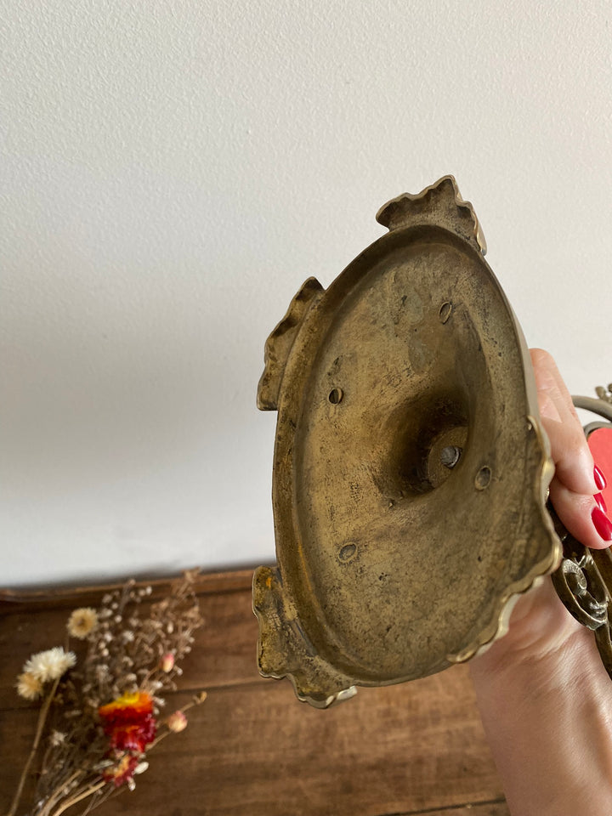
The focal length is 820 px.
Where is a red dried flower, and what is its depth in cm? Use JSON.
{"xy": [129, 722], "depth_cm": 38.6}
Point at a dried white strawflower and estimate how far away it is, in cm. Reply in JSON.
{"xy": [50, 664], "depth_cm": 41.2}
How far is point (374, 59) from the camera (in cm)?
27.1
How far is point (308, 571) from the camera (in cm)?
25.2
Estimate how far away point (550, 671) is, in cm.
30.6
